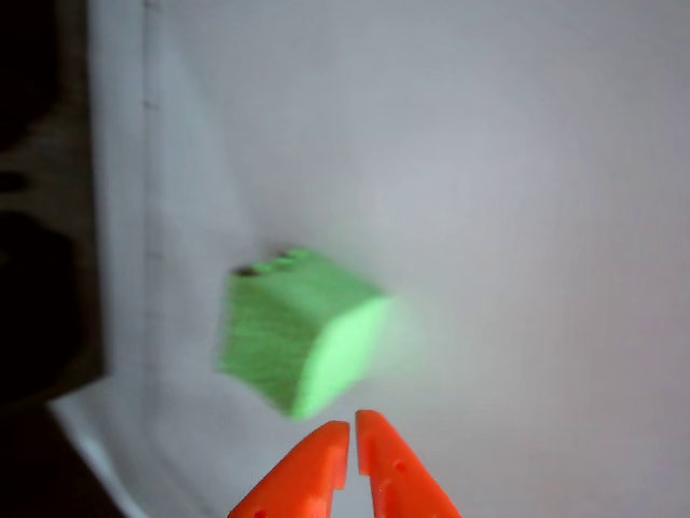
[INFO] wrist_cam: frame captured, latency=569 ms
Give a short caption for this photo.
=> Gripper approaching a block
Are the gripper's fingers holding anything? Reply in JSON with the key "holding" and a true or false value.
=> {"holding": false}
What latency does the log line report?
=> 569 ms
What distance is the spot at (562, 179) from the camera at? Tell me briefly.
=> The spot at (562, 179) appears at a camera distance of 74mm.
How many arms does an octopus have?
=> Eight
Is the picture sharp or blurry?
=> Blurry
